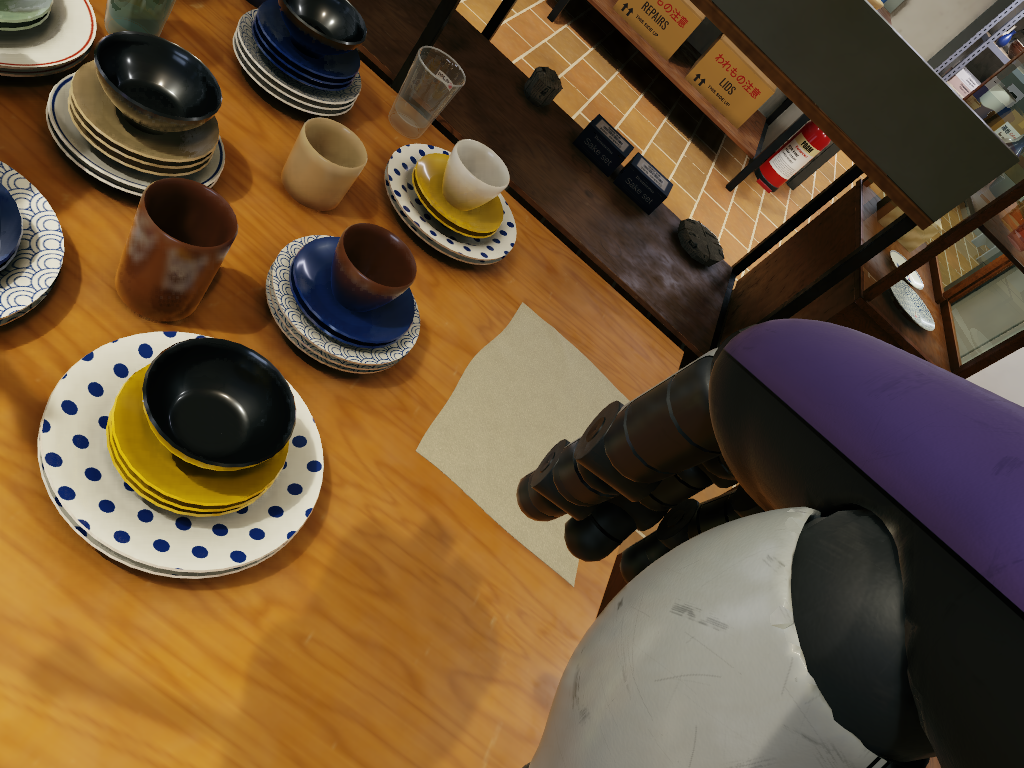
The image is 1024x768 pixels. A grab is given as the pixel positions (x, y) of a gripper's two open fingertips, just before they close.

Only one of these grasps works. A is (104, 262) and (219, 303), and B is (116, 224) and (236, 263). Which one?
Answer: B

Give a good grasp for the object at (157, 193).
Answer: [[120, 212], [235, 263]]

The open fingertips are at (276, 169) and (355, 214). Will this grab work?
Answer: No

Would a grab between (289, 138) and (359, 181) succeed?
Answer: Yes

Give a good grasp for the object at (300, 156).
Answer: [[284, 139], [361, 187]]

